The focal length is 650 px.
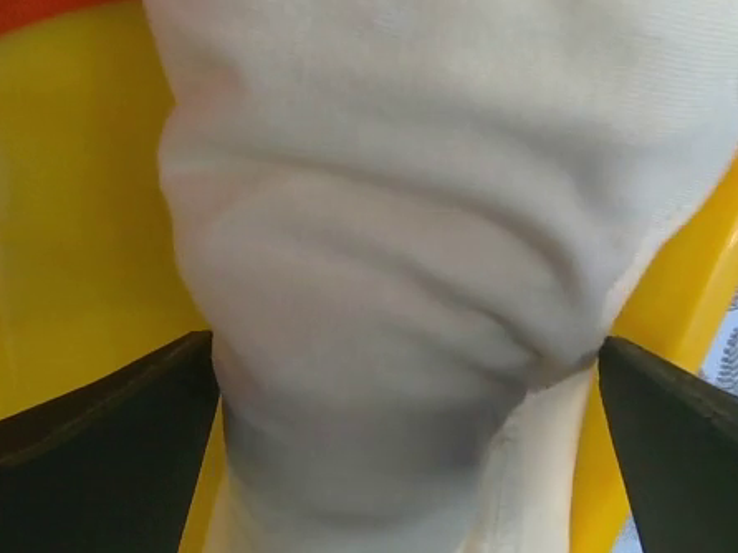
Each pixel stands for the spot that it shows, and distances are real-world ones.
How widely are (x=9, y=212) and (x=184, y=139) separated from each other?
6.3cm

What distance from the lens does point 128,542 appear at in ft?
0.348

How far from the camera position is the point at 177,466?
5.05 inches

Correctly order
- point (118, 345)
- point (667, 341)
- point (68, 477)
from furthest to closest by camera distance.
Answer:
point (118, 345), point (667, 341), point (68, 477)

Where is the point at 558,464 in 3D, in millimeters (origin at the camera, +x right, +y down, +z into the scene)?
(42, 42, 142)

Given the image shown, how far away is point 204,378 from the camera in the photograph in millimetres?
141

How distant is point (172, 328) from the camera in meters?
0.168

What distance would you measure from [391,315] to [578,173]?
38 millimetres

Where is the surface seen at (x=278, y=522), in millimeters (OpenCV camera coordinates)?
(-18, 51, 135)

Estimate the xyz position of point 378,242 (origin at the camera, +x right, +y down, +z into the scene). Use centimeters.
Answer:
(0.2, -0.5, 10.5)

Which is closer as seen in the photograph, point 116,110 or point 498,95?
point 498,95

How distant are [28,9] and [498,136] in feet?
0.300

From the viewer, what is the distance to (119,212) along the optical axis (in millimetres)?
150

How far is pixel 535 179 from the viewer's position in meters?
0.098

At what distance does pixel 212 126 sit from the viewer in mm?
101

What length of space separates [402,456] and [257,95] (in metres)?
0.071

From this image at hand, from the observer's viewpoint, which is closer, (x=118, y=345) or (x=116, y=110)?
(x=116, y=110)

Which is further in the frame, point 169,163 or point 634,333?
point 634,333

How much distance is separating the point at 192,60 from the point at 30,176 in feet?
0.207

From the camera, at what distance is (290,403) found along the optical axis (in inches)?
4.70

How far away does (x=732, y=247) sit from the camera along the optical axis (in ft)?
0.399

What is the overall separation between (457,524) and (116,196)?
0.342ft

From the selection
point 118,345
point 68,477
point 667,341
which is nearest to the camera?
point 68,477
